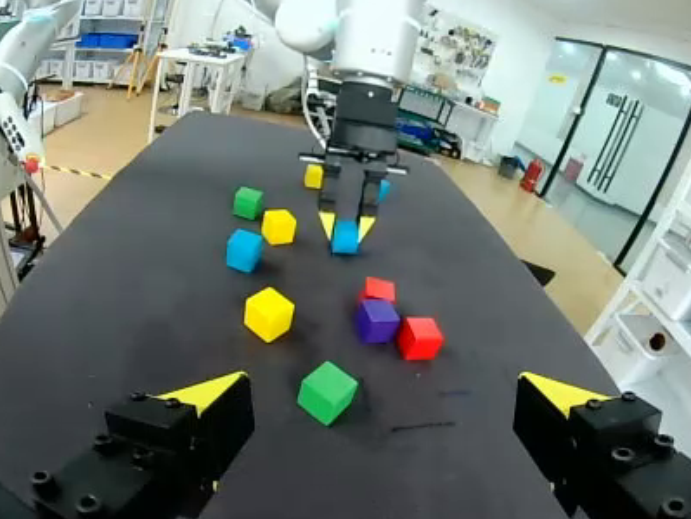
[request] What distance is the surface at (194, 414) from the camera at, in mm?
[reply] 76 mm
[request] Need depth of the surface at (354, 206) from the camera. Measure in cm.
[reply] 45.6 cm
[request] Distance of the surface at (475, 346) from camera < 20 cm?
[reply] No
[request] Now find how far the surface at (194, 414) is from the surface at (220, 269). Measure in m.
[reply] 0.312 m
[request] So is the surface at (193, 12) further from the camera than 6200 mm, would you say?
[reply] No
